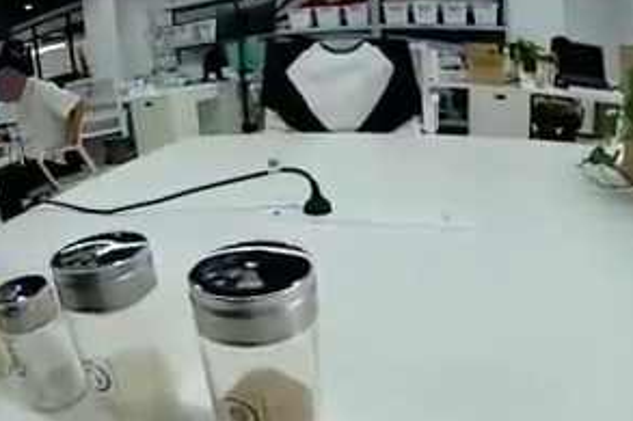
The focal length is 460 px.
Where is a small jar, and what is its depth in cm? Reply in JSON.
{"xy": [256, 309], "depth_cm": 17.0}
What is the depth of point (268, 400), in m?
0.189
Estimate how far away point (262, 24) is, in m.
3.635
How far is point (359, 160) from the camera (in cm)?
83.1
